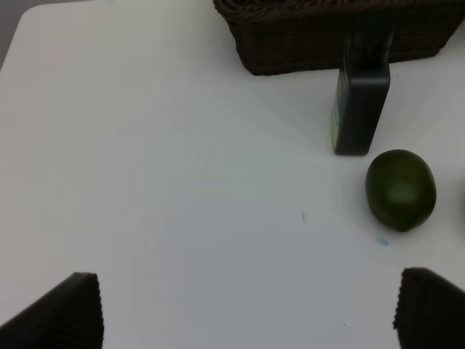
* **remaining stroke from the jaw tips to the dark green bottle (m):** 0.266
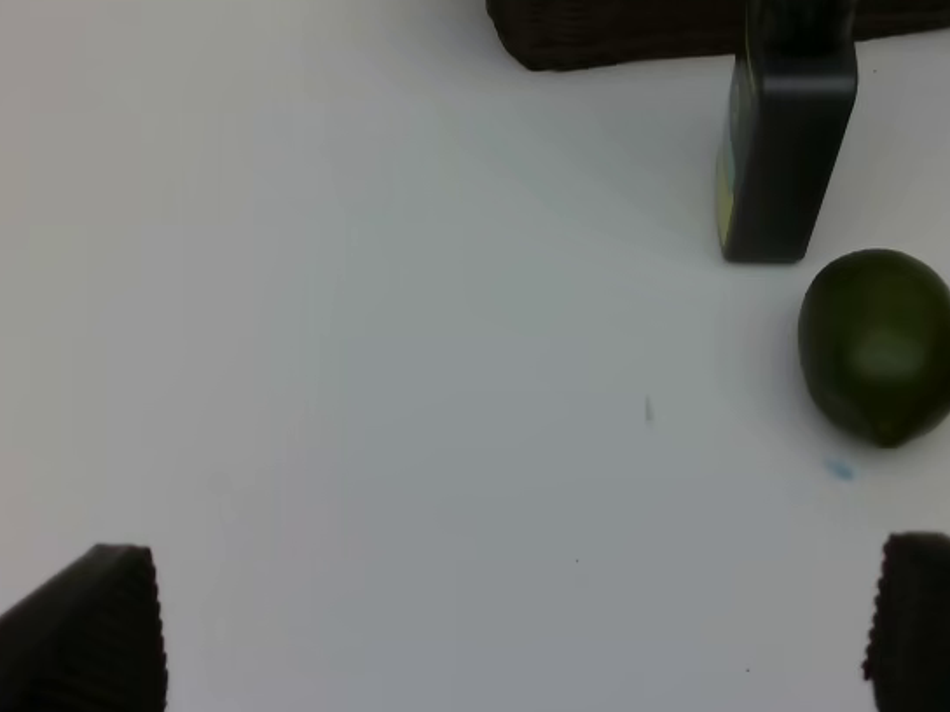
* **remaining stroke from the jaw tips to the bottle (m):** 0.266
